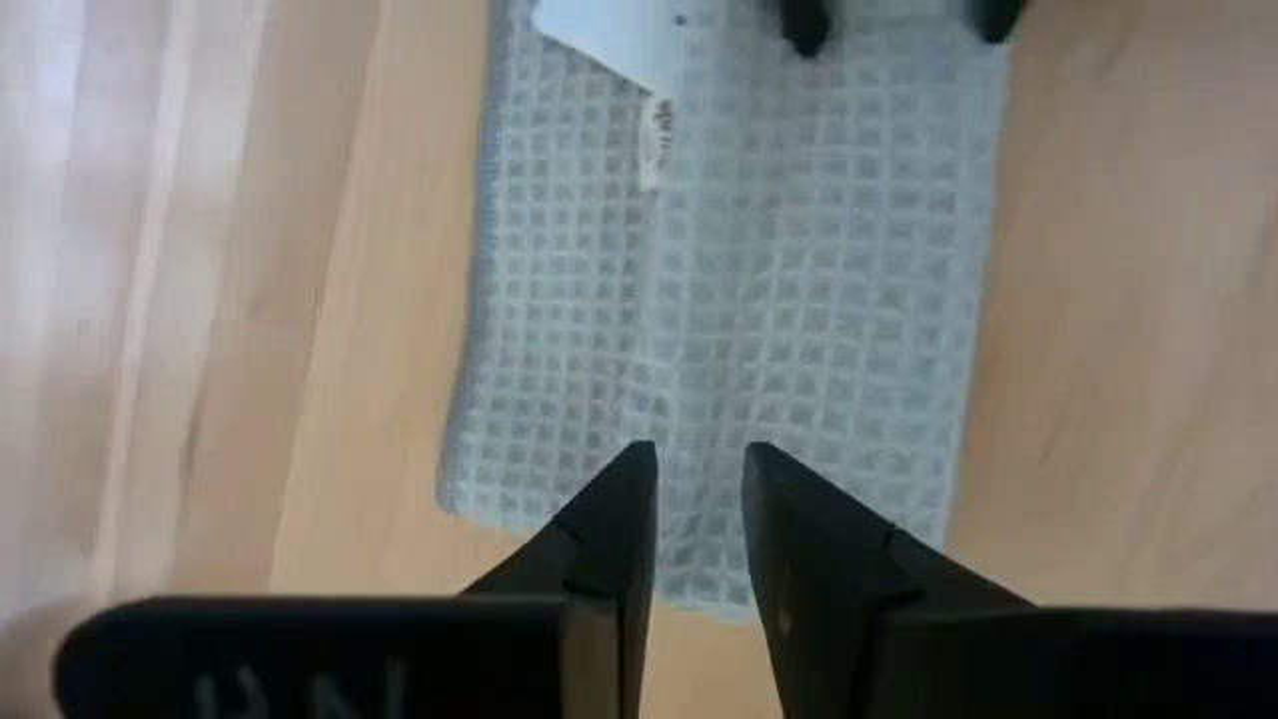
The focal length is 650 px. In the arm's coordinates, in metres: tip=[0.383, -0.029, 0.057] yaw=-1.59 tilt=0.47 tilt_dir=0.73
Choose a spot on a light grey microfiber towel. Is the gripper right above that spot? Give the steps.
Light grey microfiber towel: at (739, 300)
Going straight down, the gripper lands at: (761, 438)
Offset right in the image ~ -0.005 m
Offset up in the image ~ 0.035 m
Image right, in the arm's axes = (cos(yaw), sin(yaw)) = (cos(-1.59), sin(-1.59)) = (-0.019, -1.000)
Image up, in the arm's axes = (-sin(yaw), cos(yaw)) = (1.000, -0.019)
Move = offset right * image right + offset up * image up = -0.005 * (-0.019, -1.000) + 0.035 * (1.000, -0.019) = (0.035, 0.004) m
New position = tip + move = (0.383, -0.029) + (0.035, 0.004) = (0.418, -0.025) m
Distance to move = sqrt(0.035**2 + 0.004**2) = 0.035 m
Lined up (within 0.02 m)? 0.035 >= 0.02, so no
